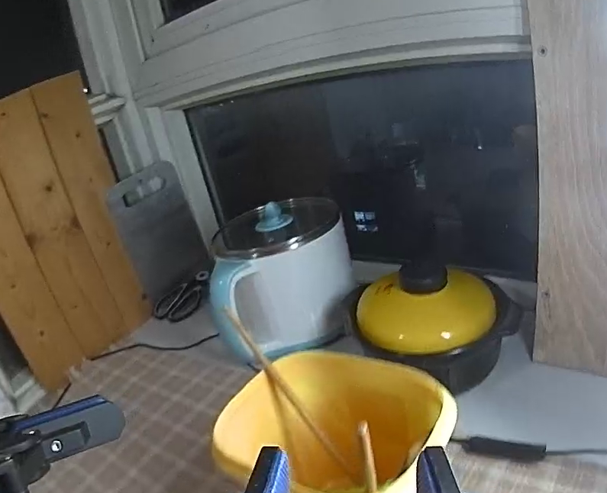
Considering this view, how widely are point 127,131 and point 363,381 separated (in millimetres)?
659

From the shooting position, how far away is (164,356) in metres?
0.655

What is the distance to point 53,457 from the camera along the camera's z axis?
0.166 m

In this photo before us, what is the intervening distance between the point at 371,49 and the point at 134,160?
0.482 metres

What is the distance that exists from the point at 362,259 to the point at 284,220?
0.613 feet

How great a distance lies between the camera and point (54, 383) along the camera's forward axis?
25.56 inches

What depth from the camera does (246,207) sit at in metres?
0.835

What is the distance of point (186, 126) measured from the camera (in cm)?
80.7

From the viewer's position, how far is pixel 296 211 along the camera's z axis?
616 mm

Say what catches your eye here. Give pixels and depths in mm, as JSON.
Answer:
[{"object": "yellow tub", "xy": [240, 442], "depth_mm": 294}]

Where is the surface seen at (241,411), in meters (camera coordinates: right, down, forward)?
(-0.044, 0.111, 0.305)

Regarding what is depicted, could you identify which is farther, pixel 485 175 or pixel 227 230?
pixel 227 230

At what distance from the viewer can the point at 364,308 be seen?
0.482m

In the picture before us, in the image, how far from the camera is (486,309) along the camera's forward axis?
43.4 centimetres

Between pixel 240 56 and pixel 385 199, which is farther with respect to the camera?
pixel 385 199

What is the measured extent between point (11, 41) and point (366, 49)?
1.946 feet

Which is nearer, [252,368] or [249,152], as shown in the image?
[252,368]

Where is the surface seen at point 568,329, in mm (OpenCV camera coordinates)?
(271, 76, 423)
